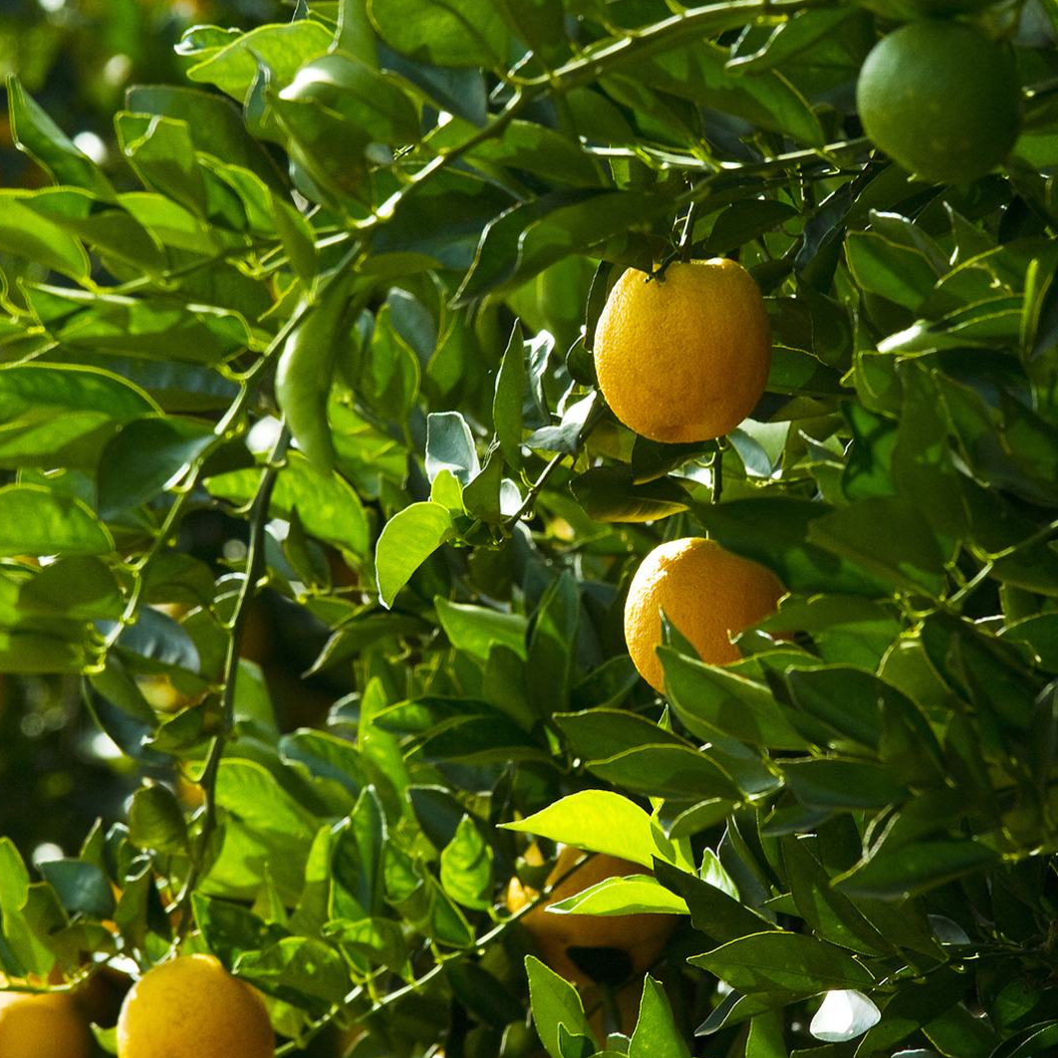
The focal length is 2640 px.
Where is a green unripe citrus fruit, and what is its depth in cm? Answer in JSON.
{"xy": [940, 101], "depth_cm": 93.7}
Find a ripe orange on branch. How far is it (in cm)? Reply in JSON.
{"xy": [683, 350], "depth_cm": 108.6}
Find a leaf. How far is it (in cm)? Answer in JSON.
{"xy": [601, 827], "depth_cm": 115.3}
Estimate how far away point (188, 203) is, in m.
1.201
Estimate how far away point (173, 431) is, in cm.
126.6
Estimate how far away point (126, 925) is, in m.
1.335
